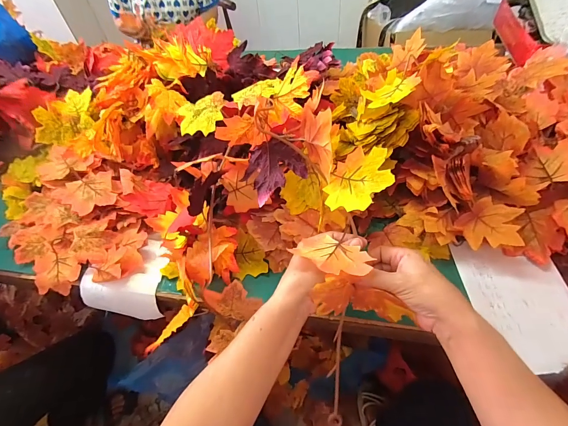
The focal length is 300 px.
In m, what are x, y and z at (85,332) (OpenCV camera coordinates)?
(-0.595, 0.360, 0.903)

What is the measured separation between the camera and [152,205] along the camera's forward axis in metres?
0.553

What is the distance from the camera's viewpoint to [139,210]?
53.0cm

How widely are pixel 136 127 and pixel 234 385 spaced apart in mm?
581

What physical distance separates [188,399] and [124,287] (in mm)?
266

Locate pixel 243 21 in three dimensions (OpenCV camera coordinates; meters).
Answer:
(-0.276, -1.310, 2.057)

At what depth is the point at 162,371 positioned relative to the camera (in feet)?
2.626

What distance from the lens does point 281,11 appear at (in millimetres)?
2028

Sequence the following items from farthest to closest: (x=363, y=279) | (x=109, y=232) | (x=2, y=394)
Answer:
(x=2, y=394) → (x=109, y=232) → (x=363, y=279)

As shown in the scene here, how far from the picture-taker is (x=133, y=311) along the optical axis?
1.683 feet

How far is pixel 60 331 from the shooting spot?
93.7cm

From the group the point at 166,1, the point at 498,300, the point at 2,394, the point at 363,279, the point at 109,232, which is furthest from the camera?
the point at 166,1

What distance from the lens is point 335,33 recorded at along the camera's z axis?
2.030 metres

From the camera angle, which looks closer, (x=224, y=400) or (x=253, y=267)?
(x=224, y=400)

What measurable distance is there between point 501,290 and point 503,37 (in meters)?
0.843

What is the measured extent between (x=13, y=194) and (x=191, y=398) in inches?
23.33

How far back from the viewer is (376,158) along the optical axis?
0.371m

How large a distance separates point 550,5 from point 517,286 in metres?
0.906

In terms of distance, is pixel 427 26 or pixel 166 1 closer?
pixel 427 26

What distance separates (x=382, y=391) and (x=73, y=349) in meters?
0.926

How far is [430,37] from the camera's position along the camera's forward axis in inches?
49.65

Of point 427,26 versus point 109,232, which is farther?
point 427,26

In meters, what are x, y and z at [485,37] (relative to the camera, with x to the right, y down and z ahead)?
(0.827, -0.721, 1.234)
